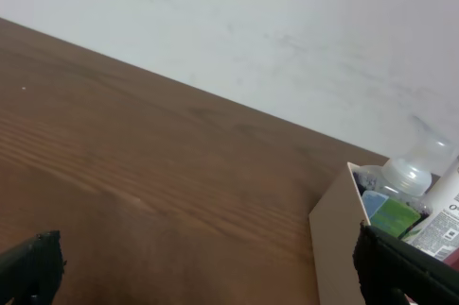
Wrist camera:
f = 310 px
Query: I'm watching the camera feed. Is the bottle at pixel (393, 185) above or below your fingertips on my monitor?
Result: above
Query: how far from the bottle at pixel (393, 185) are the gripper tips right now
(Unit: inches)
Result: 11 inches
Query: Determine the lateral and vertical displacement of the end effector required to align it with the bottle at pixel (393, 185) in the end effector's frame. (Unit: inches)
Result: right: 7 inches and down: 4 inches
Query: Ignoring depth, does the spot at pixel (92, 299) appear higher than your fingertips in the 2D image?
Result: no
